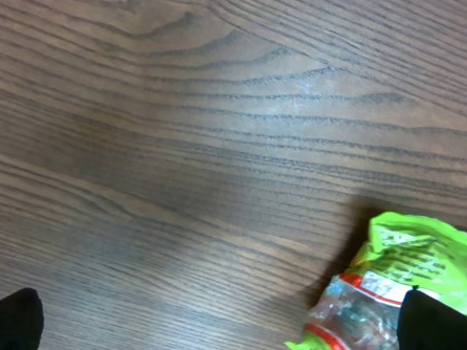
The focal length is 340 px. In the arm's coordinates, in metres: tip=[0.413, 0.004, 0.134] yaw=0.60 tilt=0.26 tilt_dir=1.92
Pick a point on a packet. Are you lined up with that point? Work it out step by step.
Packet: pixel (420, 255)
Spot straight below the gripper: (201, 197)
Gap right in the image ≈ 0.136 m
Gap up in the image ≈ -0.031 m
Image right, in the arm's axes = (cos(yaw), sin(yaw)) = (cos(0.60), sin(0.60)) = (0.825, 0.565)
Image up, in the arm's axes = (-sin(yaw), cos(yaw)) = (-0.565, 0.825)
Move = gap right · image right + gap up · image up = 0.136 · (0.825, 0.565) + (-0.031) · (-0.565, 0.825) = (0.130, 0.051) m
Goal = tip + move = (0.413, 0.004) + (0.130, 0.051) = (0.543, 0.055) m
Distance to move = √(0.130² + 0.051²) = 0.140 m
Lined up (within 0.02 m)? 0.140 ≥ 0.02, so no
